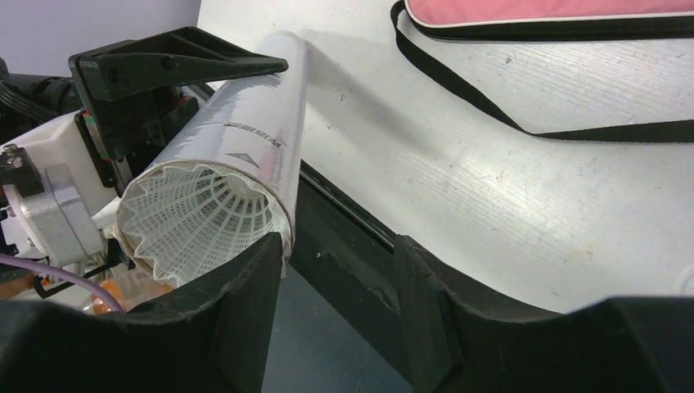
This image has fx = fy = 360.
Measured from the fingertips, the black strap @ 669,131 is 0.282 m away.
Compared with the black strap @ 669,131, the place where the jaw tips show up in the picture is lower.
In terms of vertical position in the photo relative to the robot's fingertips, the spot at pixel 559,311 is further down.
